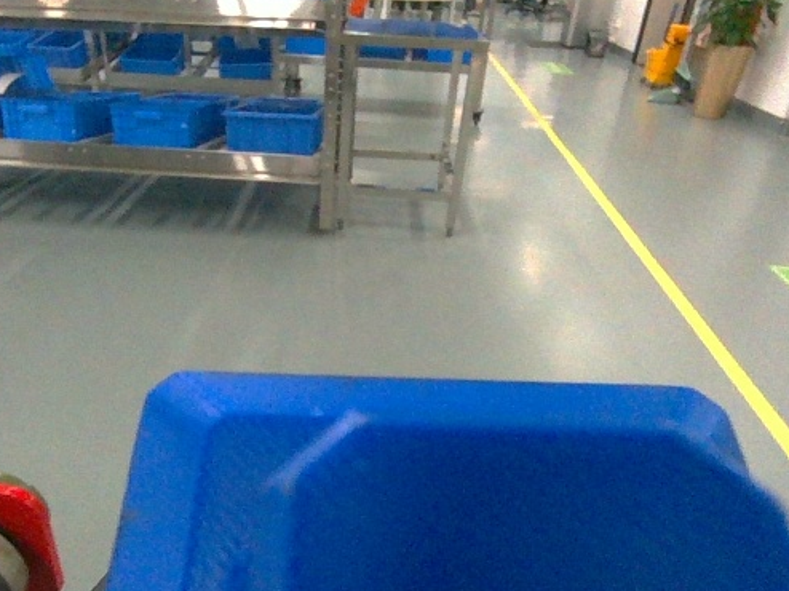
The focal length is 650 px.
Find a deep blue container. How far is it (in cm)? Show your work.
Pixel: (257, 133)
Endpoints: (227, 126), (321, 126)
Size in the image = 321 − 227 = 94 px
Physical size ≈ 35.8 cm
Distance = focal length × physical size ÷ size in the image = 650 × 35.8 ÷ 94 = 247.6 cm
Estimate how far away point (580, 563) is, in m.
0.058
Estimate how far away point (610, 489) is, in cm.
5.9
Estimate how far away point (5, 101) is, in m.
2.530
